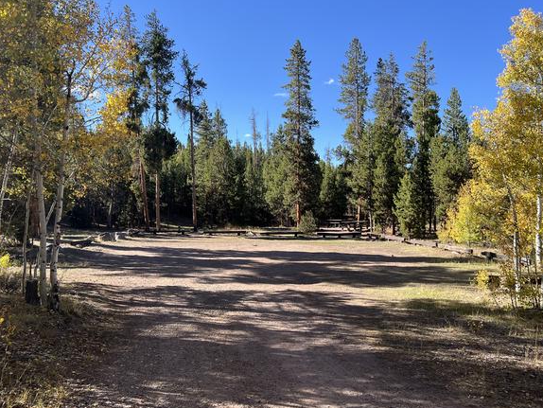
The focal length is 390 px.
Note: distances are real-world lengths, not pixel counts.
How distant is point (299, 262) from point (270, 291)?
809cm

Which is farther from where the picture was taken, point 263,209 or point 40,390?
point 263,209

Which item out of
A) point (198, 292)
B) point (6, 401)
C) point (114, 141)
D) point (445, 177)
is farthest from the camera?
point (445, 177)

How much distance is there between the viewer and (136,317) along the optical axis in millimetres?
10221

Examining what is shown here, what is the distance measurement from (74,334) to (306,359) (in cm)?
506

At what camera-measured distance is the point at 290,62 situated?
4526cm

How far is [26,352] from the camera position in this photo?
666cm

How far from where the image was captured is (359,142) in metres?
50.1

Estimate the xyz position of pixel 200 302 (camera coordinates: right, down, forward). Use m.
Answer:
(-2.25, 3.11, 12.06)

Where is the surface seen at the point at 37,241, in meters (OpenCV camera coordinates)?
(-15.47, 2.51, 25.25)

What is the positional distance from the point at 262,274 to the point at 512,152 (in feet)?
35.9

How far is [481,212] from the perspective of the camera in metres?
17.2

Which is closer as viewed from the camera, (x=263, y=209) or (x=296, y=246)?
(x=296, y=246)

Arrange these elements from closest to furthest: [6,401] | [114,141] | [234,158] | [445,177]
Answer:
[6,401]
[114,141]
[445,177]
[234,158]

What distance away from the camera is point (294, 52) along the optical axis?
45394mm

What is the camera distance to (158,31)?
1547 inches

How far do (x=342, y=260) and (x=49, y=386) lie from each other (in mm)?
19360

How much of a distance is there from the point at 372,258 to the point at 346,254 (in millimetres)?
2640

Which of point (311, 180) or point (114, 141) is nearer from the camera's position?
point (114, 141)

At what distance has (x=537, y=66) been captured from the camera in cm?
1179

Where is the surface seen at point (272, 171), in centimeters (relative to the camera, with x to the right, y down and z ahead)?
(20, -488, 5915)

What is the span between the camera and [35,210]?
1817 centimetres

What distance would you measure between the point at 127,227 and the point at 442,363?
44447 millimetres
